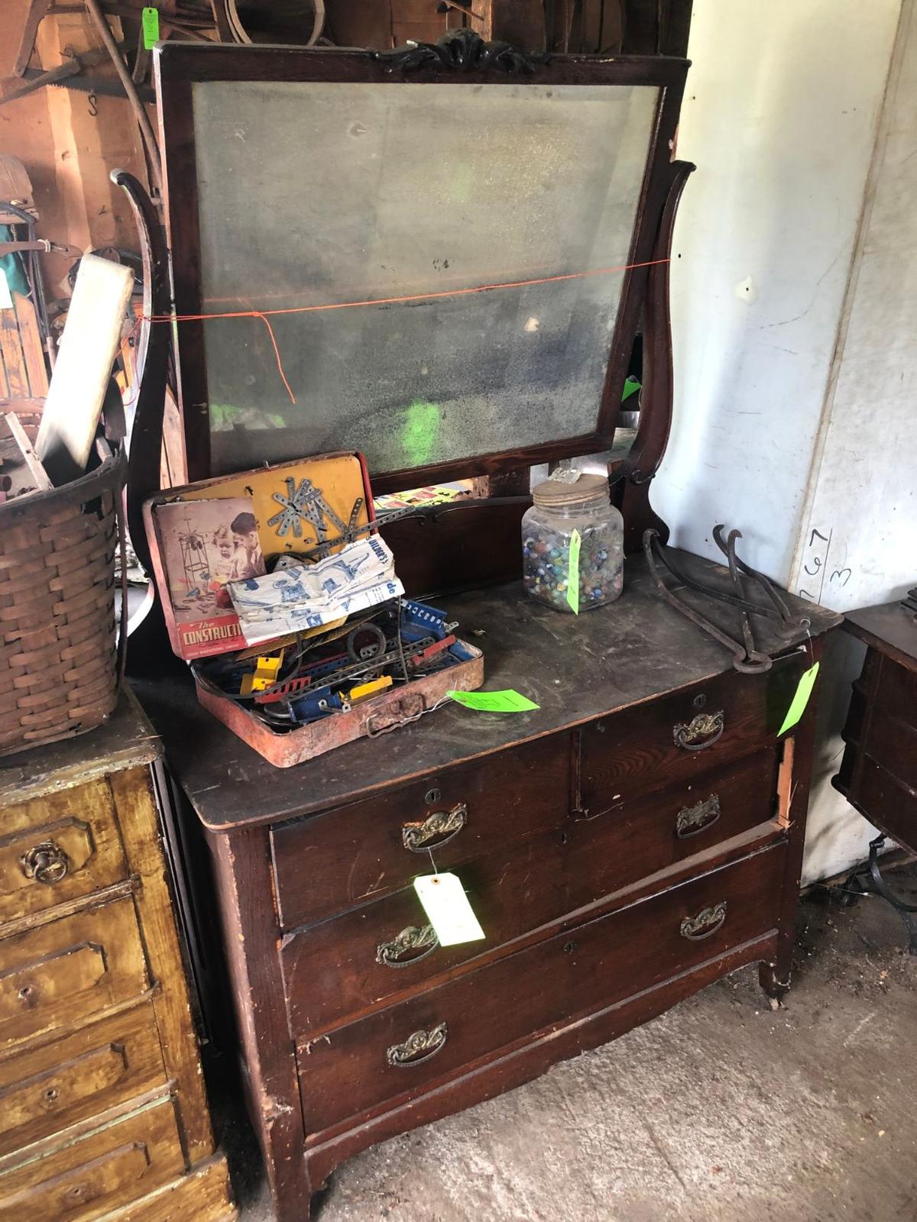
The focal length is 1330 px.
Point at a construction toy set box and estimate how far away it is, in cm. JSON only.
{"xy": [299, 610], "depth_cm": 200.5}
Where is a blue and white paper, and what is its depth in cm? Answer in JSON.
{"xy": [315, 592], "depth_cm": 204.1}
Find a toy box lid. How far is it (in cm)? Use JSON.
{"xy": [246, 537], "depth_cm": 204.2}
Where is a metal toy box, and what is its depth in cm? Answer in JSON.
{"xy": [290, 533], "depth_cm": 211.3}
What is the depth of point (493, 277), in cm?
216.8
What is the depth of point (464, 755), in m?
1.933
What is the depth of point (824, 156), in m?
2.231
